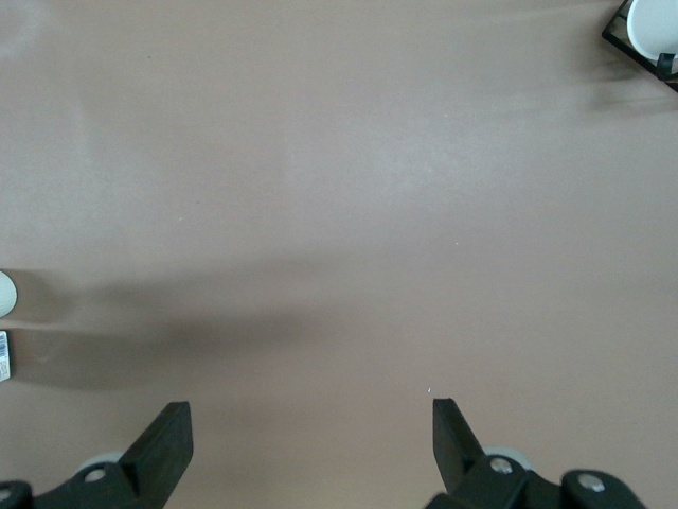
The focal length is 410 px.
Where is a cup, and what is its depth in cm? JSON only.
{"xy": [7, 291], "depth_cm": 60.3}
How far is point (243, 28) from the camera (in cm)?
56.1
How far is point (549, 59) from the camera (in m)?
0.555
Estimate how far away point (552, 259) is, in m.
0.591
